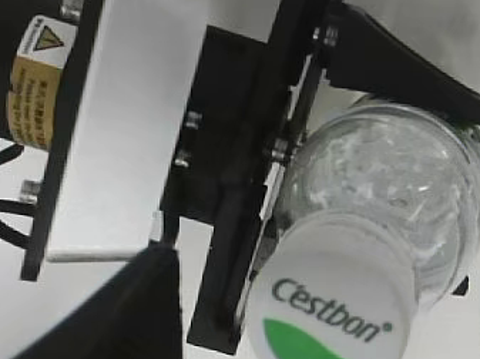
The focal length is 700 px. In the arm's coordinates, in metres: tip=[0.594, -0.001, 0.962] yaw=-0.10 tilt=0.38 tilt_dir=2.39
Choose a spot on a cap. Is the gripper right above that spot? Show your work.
Cap: pixel (329, 324)
Where the gripper would land: (341, 291)
Gap right in the picture ≈ -0.001 m
Gap up in the picture ≈ -0.006 m
Picture right, in the arm's axes = (cos(yaw), sin(yaw)) = (cos(-0.10), sin(-0.10)) = (0.995, -0.100)
Picture up, in the arm's axes = (-sin(yaw), cos(yaw)) = (0.100, 0.995)
Move = gap right · picture right + gap up · picture up = -0.001 · (0.995, -0.100) + (-0.006) · (0.100, 0.995) = (-0.002, -0.006) m
Target = tip + move = (0.594, -0.001) + (-0.002, -0.006) = (0.592, -0.007) m
Length of the move = √((-0.002)² + (-0.006)²) = 0.006 m
Lined up (within 0.02 m)? 0.006 < 0.02, so yes
